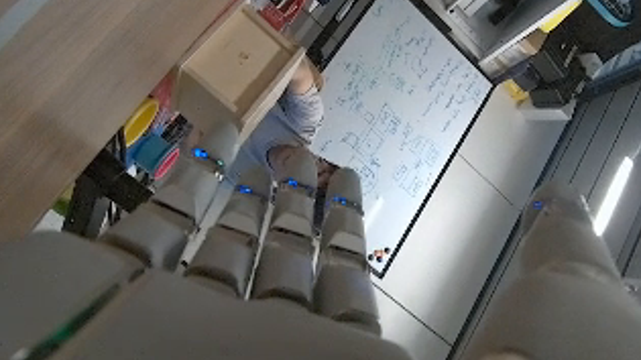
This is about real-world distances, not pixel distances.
[INFO] direct distance the spot at x=336, y=3–the spot at x=430, y=169: 0.88 meters
[INFO] more distant: the spot at x=381, y=196 or the spot at x=593, y=94: the spot at x=593, y=94
[INFO] sensor-to-spot at x=336, y=3 distance: 2.19 meters
[INFO] camera-to-spot at x=483, y=47 distance: 2.45 meters
[INFO] distance the spot at x=519, y=29 to the spot at x=381, y=196: 1.02 meters
[INFO] est. distance the spot at x=479, y=297 to the spot at x=593, y=94: 1.46 meters
[INFO] depth to the spot at x=479, y=297: 2.45 meters
[INFO] camera-to-spot at x=430, y=169 distance: 2.23 meters
